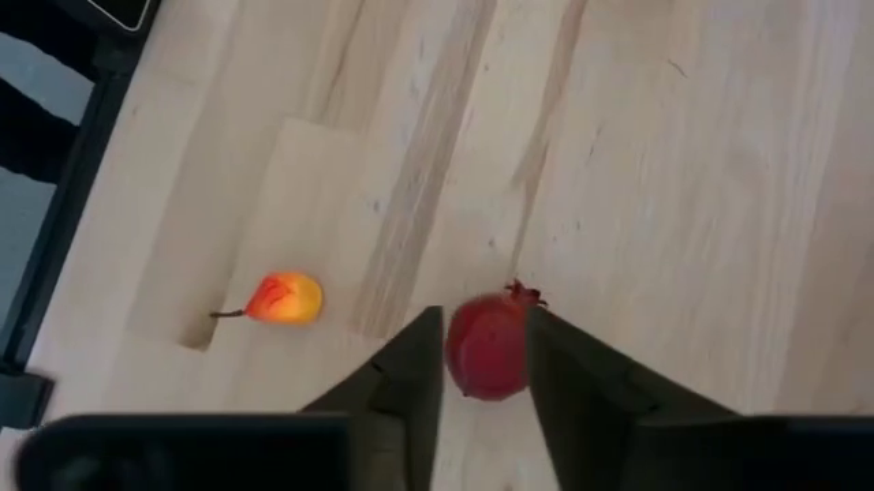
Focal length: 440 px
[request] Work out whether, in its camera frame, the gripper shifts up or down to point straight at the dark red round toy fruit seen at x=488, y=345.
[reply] down
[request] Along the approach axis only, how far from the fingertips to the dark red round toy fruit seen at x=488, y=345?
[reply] 61 mm
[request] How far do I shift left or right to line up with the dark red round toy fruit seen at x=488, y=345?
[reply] right 10 mm
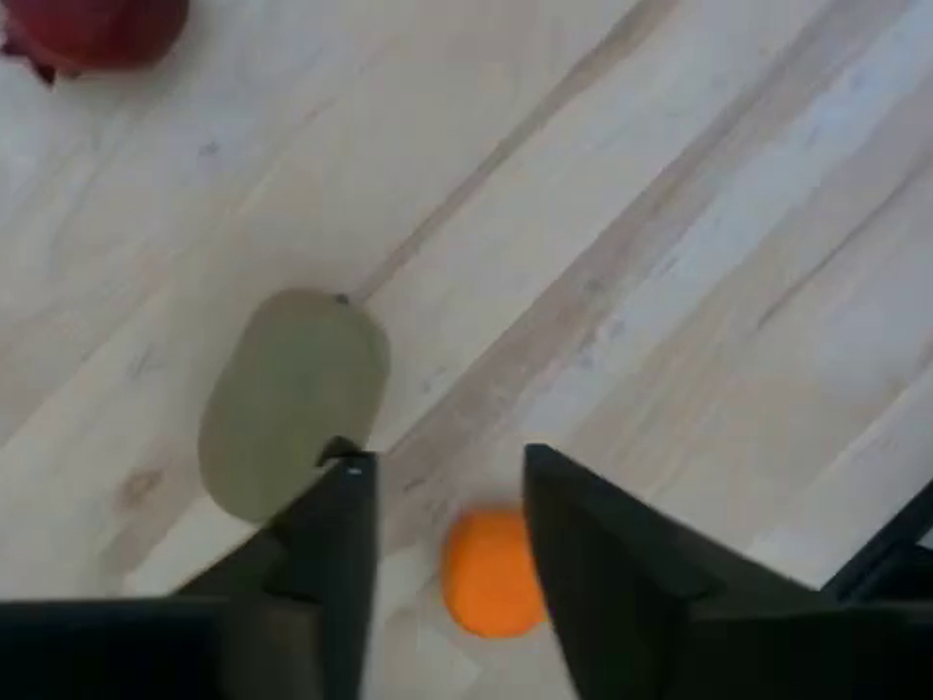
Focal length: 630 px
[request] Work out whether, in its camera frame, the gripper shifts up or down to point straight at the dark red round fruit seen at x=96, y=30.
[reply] up
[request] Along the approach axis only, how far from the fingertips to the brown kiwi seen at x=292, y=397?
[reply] 75 mm
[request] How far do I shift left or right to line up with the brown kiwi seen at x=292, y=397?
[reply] left 39 mm
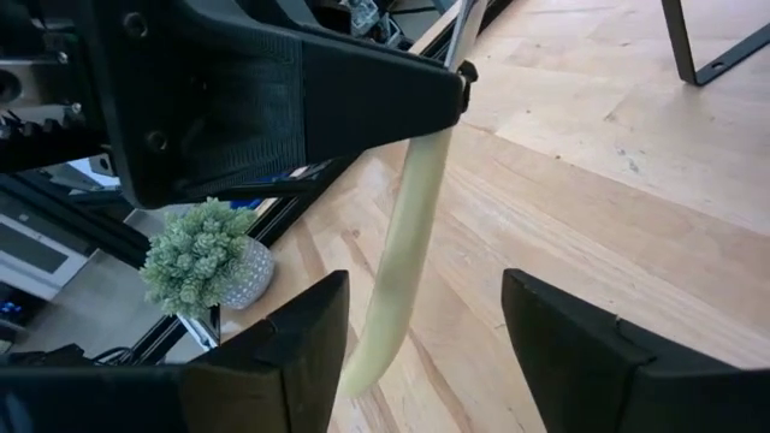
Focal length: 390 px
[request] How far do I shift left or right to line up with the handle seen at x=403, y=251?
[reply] left 6 mm
